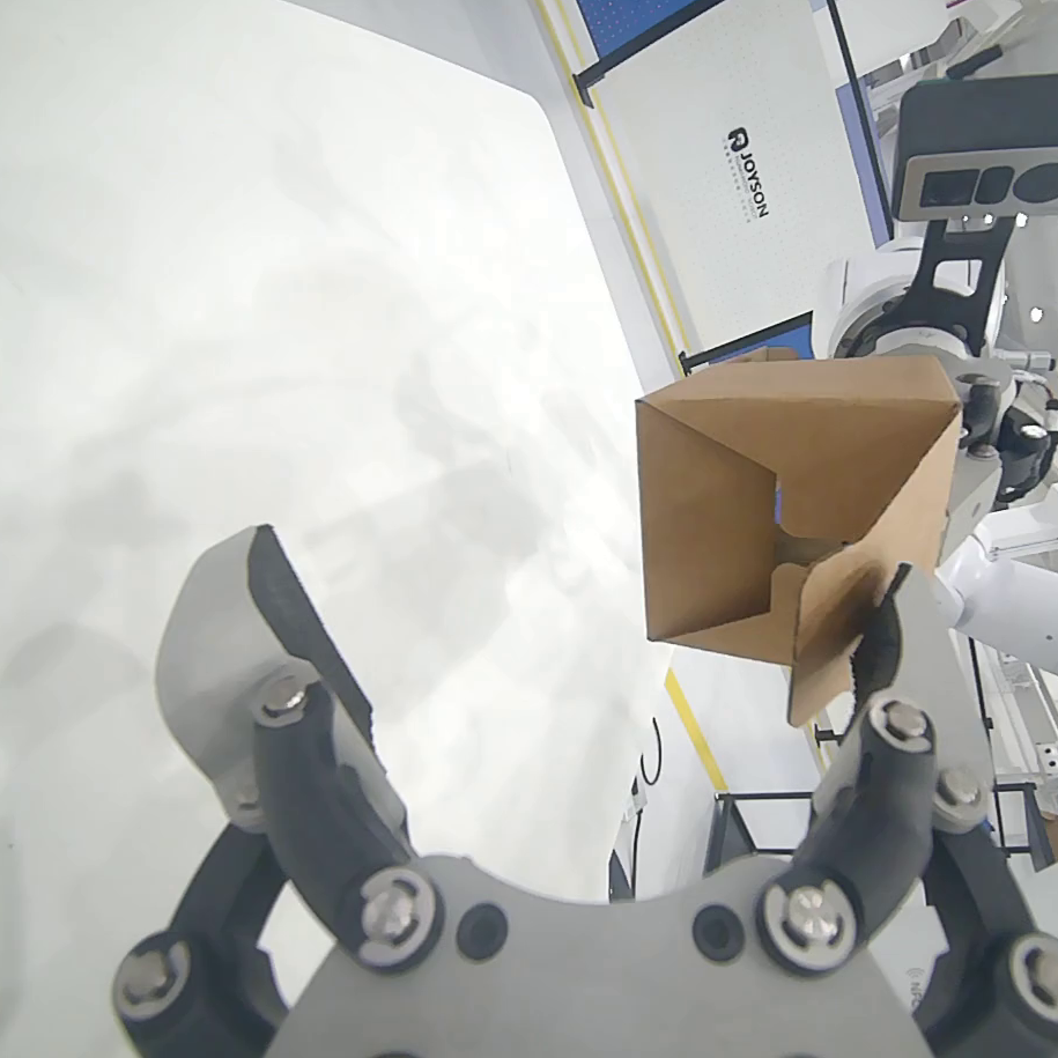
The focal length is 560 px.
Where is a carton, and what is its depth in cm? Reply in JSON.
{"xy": [733, 525], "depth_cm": 16.2}
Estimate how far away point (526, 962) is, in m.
0.054
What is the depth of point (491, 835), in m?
0.321
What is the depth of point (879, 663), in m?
0.105
